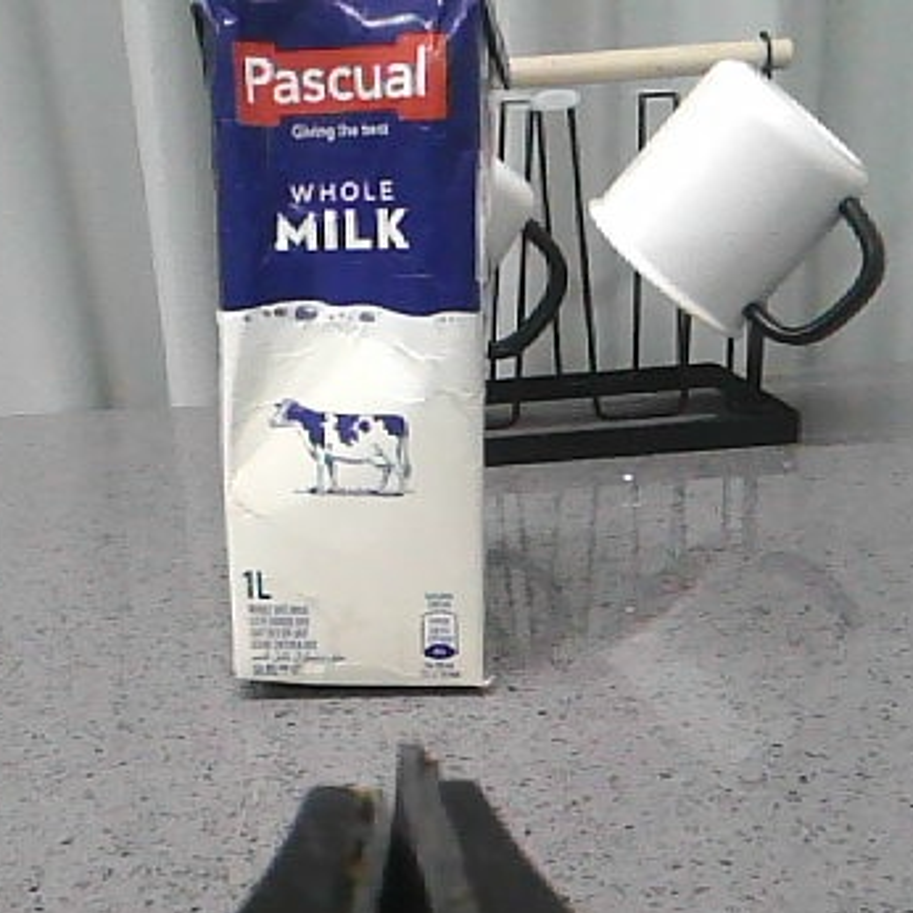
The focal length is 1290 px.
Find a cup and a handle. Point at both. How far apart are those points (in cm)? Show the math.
Cup: at (742, 183), depth ~ 54.7 cm
Handle: at (872, 270), depth ~ 56.0 cm
Gap in the image plane ~ 6.8 cm
Depth gap = 56.0 - 54.7 = 1.3 cm
Distance = sqrt(gap in the image plane**2 + depth gap**2) = sqrt(6.8**2 + 1.3**2) = 6.9 cm
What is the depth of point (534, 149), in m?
0.646
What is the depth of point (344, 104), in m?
0.329
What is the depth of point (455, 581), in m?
0.366
